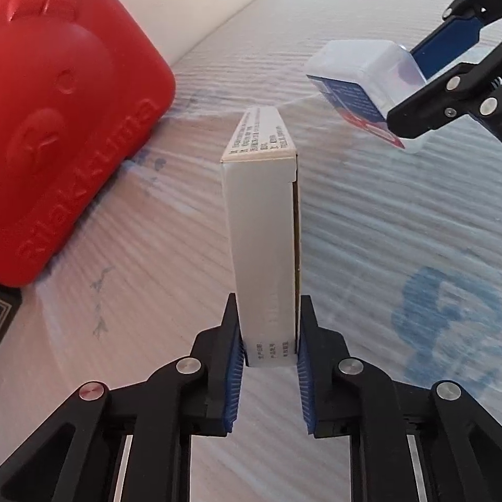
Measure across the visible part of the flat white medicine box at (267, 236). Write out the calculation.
Actual size ~ 1.7 cm
Opposite edges: (229, 238), (299, 235)
Size in the image = sqrt((299 - 229)**2 + (238 - 235)**2) = 70 px
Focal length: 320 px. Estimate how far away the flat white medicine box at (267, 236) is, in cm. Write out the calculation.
Distance = focal length * actual size / size in the image = 320 * 1.7 / 70 = 7.8 cm
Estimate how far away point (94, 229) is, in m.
0.283
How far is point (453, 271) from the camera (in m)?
0.145
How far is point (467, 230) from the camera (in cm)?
15.2
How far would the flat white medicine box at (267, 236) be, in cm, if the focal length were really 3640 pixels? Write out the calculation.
Distance = focal length * actual size / size in the image = 3640 * 1.7 / 70 = 88.4 cm
